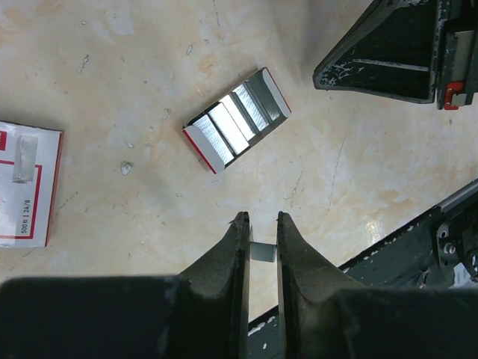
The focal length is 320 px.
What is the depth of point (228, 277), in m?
0.078
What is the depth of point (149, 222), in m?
0.221
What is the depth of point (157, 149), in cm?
21.2
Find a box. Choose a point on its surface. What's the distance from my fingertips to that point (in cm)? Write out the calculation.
Where the fingertips would meet: at (264, 221), depth: about 14.9 cm
Box: at (13, 151), depth: about 16.8 cm
Forward = object depth - fingertip depth = 16.8 - 14.9 = 1.9 cm
Right of the fingertips: about -13.2 cm
Down from the fingertips: about -3.4 cm
Total distance = sqrt(forward^2 + right^2 + down^2) = sqrt(1.9^2 + (-13.2)^2 + (-3.4)^2) = 13.8 cm
